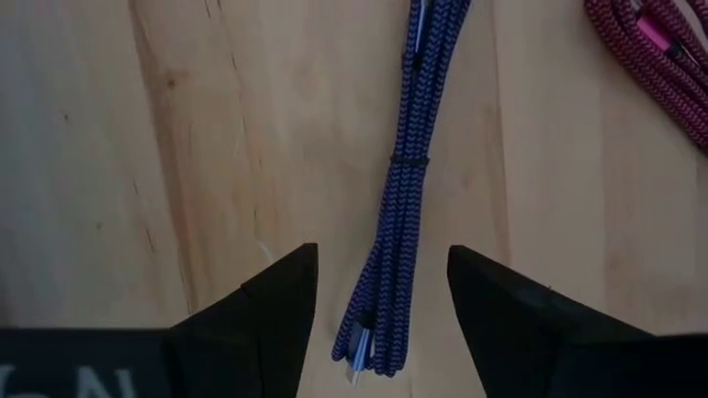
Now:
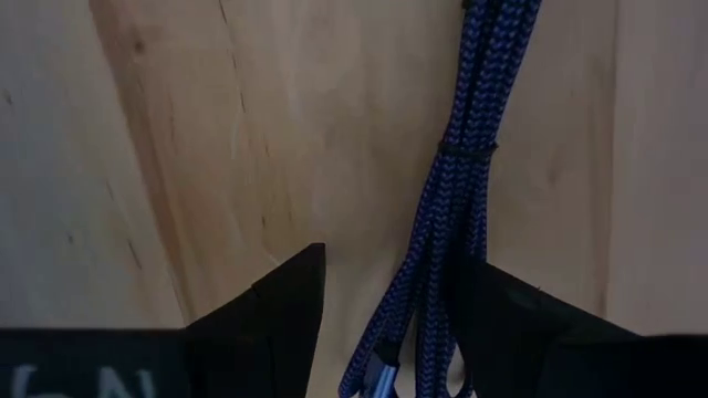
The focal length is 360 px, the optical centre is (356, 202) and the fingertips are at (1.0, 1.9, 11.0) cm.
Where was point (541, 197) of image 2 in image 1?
[458, 196]
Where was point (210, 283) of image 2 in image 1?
[211, 266]
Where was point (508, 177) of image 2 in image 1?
[435, 184]
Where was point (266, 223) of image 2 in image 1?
[256, 215]
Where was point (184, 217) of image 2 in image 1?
[194, 213]
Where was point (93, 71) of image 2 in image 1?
[137, 99]
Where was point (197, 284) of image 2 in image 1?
[200, 267]
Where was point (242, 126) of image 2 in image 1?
[243, 142]
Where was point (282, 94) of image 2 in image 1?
[274, 122]
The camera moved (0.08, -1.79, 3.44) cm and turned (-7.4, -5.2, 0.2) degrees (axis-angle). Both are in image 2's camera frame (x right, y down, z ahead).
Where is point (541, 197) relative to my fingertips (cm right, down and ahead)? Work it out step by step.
In image 1: (458, 196)
Lens distortion: small
Corrected for the turn = (458, 196) rotated by (7.4, 5.2, -0.2) degrees = (496, 148)
Parallax in y = 148 - 197 = -49 px
Pixels from centre = 148 - 202 = -54 px
Depth = (focal length × move down - pixels from centre × move ahead) / parallax = (360 × (-1.79) - (-54) × 3.44) / (-49) = (-644.4 - (-185.76)) / (-49) = -458.64 / (-49) = 9.4 cm
Right of the camera = (x - centre x) × depth / focal length = (541 - 356) × 9.4 / 360 = 4.8 cm
Down from the camera = (y - centre y) × depth / focal length = (197 - 202) × 9.4 / 360 = -0.1 cm
From the fingertips = (right, down, depth) - fingertips = (4.8, -0.1, 9.4) - (1.0, 1.9, 11.0) = (3.8, -2.0, -1.6) cm
If I closed now, would that point be between the fingertips? no
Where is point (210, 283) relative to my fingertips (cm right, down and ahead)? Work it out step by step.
In image 1: (211, 266)
Lens distortion: small
Corrected for the turn = (211, 266) rotated by (7.4, 5.2, -0.2) degrees = (250, 218)
Parallax in y = 218 - 283 = -65 px
Pixels from centre = 218 - 202 = 16 px
Depth = (focal length × move down - pixels from centre × move ahead) / parallax = (360 × (-1.79) - 16 × 3.44) / (-65) = (-644.4 - 55.04) / (-65) = -699.44 / (-65) = 10.8 cm
Right of the camera = (x - centre x) × depth / focal length = (210 - 356) × 10.8 / 360 = -4.4 cm
Down from the camera = (y - centre y) × depth / focal length = (283 - 202) × 10.8 / 360 = 2.4 cm
From the fingertips = (right, down, depth) - fingertips = (-4.4, 2.4, 10.8) - (1.0, 1.9, 11.0) = (-5.4, 0.5, -0.2) cm
If I closed now, would that point be between the fingertips? no
